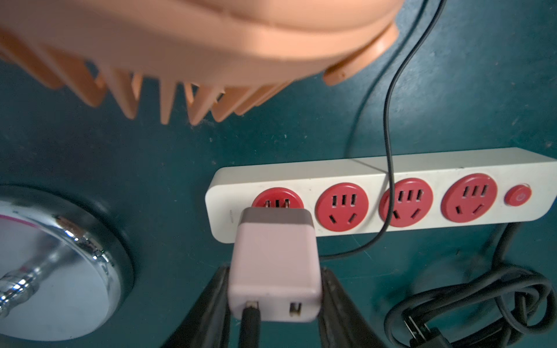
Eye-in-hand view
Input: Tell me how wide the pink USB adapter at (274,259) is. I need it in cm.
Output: Somewhere near 3.9 centimetres.
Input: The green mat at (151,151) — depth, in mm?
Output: Looks like 143 millimetres.
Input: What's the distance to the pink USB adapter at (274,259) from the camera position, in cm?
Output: Close to 8.6 centimetres.
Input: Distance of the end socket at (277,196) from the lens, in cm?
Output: 12.8 centimetres or so.
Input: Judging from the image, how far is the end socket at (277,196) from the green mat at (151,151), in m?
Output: My estimate is 0.098 metres.
